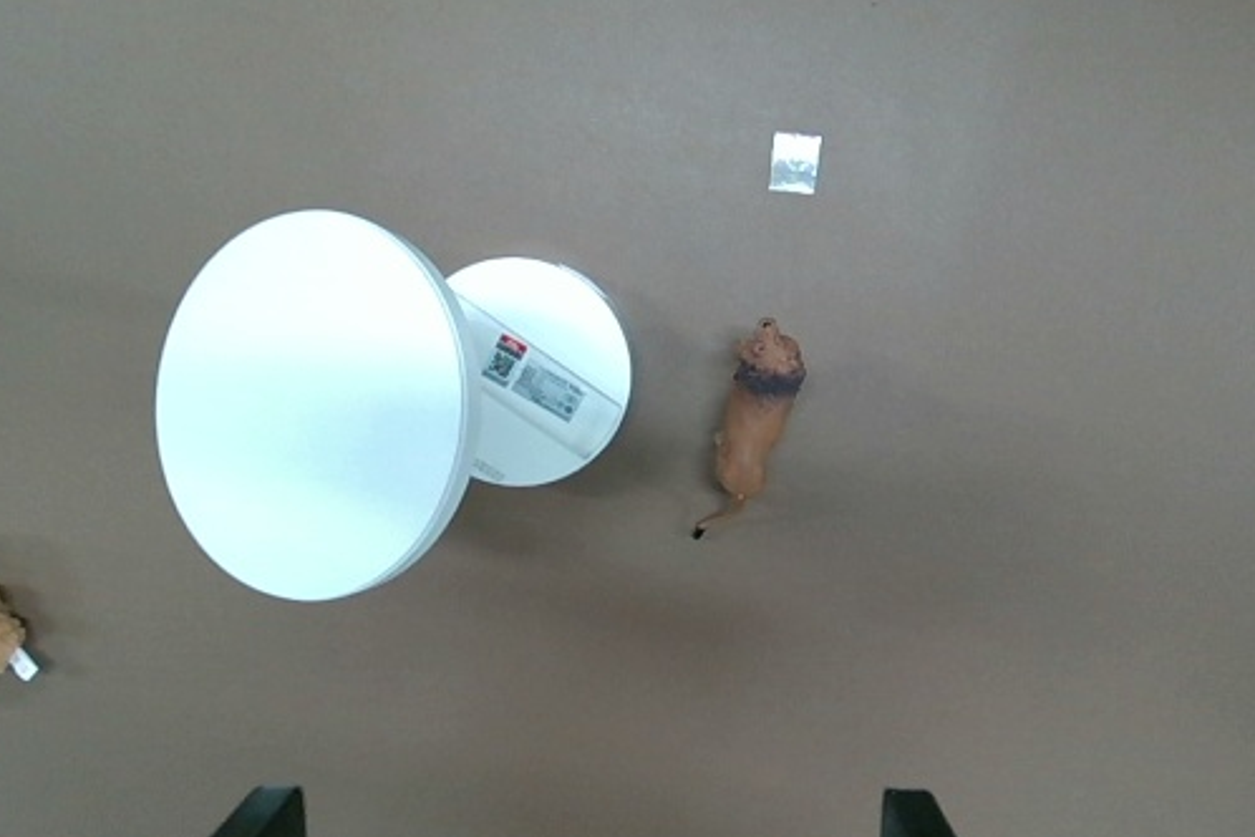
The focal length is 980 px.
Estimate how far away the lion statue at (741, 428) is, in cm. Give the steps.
Real size ≈ 3.0 cm
Edges: (720, 423), (779, 438)
Size in the image = √((779 - 720)² + (438 - 423)²) = 61 px
Distance from the camera = focal length · real size / size in the image = 980 · 3.0 / 61 = 48.2 cm
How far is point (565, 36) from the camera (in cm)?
49.8
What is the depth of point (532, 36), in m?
0.498
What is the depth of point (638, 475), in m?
0.541
